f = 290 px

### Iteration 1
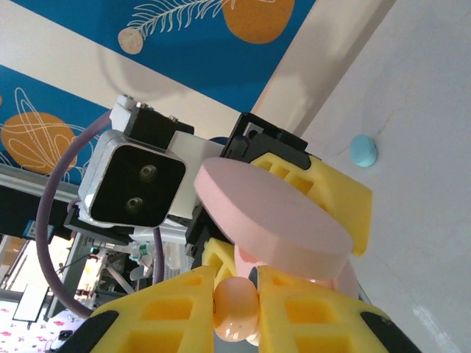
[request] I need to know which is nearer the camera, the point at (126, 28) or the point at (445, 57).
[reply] the point at (445, 57)
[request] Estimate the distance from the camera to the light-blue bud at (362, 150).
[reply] 49.3 centimetres
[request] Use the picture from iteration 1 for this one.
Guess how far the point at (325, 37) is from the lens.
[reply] 65.2 centimetres

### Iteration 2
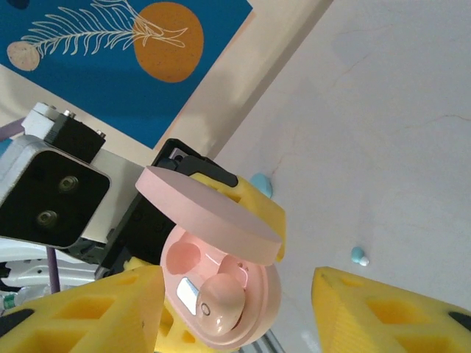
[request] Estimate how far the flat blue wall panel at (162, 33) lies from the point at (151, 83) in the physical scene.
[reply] 10.8 centimetres
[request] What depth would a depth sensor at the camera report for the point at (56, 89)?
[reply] 56.9 centimetres
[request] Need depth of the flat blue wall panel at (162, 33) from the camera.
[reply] 61.0 centimetres
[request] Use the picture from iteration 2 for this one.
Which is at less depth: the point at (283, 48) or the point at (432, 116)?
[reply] the point at (432, 116)
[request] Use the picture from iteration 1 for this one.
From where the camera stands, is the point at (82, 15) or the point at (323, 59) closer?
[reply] the point at (82, 15)

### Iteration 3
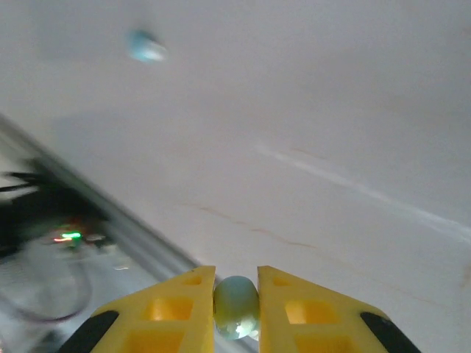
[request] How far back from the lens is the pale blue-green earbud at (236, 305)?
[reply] 8.2 centimetres
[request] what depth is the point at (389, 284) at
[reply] 16.2 centimetres
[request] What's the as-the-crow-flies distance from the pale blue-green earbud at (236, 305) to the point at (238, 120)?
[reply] 12.9 centimetres
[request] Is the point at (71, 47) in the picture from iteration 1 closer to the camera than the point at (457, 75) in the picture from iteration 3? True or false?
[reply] false
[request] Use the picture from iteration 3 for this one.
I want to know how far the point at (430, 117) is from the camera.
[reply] 12.5 centimetres

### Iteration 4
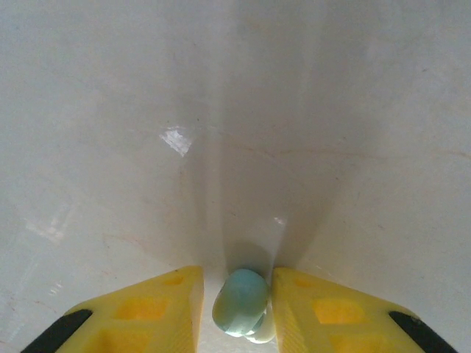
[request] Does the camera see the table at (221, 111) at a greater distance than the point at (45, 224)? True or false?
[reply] false
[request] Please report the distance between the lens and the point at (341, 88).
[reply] 6.0 centimetres
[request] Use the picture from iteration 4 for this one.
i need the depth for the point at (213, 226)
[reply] 8.3 centimetres
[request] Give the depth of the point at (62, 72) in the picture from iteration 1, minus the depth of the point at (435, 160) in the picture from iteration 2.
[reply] 20.9 centimetres
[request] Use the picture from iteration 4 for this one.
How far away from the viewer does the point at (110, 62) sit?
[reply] 6.6 centimetres
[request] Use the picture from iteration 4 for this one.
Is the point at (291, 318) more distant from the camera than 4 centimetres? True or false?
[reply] true
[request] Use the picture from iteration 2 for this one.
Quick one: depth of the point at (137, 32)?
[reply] 58.9 centimetres
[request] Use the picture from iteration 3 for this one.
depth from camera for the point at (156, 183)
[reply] 27.0 centimetres
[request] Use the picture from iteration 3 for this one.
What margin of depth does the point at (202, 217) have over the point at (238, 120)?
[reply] 5.7 centimetres
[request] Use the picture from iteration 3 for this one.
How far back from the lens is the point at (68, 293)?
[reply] 49.2 centimetres
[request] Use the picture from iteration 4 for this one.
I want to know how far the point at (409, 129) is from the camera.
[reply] 6.1 centimetres
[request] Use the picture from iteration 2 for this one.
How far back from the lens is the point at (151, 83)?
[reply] 64.6 centimetres
